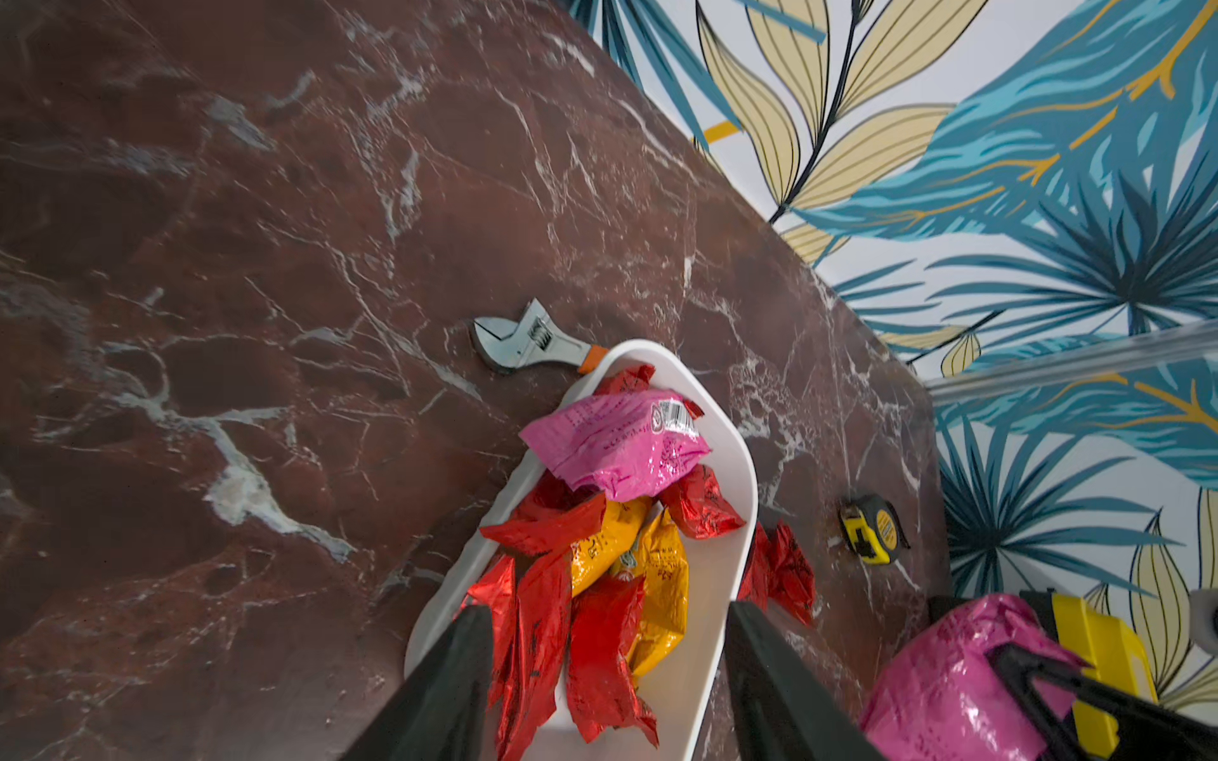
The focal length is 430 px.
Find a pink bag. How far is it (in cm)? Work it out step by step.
Position in the image: (619, 442)
Opposite edges: (594, 396), (639, 496)
Size in the image = √((639 − 594)² + (496 − 396)²) = 110 px
Actual size ≈ 5.3 cm
Depth = focal length × actual size ÷ size in the image = 430 × 5.3 ÷ 110 = 20.7 cm
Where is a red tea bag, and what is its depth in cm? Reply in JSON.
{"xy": [602, 699], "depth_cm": 23.2}
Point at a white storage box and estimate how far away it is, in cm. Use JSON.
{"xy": [674, 688], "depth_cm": 25.8}
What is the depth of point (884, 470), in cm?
61.1
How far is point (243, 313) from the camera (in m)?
0.211
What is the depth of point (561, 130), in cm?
37.0
